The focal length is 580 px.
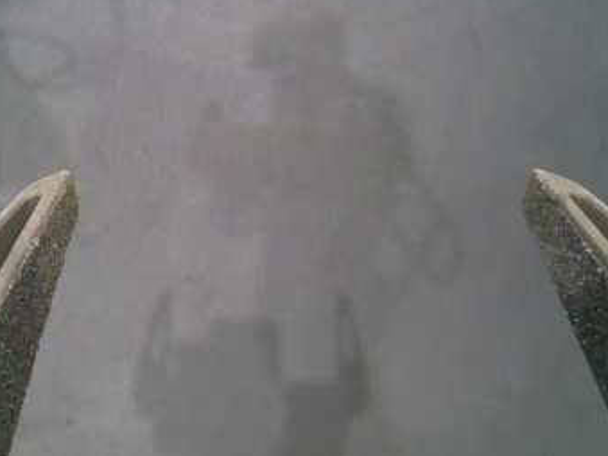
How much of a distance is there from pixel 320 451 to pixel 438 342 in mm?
95

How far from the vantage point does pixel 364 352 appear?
13.80 inches

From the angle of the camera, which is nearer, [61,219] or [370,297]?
[61,219]

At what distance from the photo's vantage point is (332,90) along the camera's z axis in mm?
369

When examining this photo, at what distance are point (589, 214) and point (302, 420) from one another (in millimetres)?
258

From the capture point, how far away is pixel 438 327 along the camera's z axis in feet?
1.177

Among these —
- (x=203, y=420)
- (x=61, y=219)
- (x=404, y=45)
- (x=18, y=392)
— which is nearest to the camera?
(x=18, y=392)

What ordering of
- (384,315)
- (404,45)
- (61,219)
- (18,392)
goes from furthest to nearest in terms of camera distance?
(404,45), (384,315), (61,219), (18,392)

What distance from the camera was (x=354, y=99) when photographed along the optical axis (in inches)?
14.57

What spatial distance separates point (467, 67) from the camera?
38.3 cm

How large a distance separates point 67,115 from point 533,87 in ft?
0.971

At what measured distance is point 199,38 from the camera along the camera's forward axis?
361 millimetres

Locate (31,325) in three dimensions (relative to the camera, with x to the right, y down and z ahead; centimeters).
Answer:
(-4.9, 1.8, 10.1)

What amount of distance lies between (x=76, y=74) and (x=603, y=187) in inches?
13.33

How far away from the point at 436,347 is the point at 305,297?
0.084 meters

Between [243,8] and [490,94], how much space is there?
16.8cm

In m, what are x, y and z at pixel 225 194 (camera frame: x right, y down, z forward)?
(-0.049, -0.020, 0.351)

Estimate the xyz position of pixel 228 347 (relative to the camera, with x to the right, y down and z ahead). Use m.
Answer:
(-0.045, 0.070, 0.340)

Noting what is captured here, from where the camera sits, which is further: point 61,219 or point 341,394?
point 341,394

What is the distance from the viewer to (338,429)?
343 mm

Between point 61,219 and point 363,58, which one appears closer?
point 61,219

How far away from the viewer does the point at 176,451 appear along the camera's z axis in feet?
1.076

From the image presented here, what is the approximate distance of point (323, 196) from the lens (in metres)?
0.359
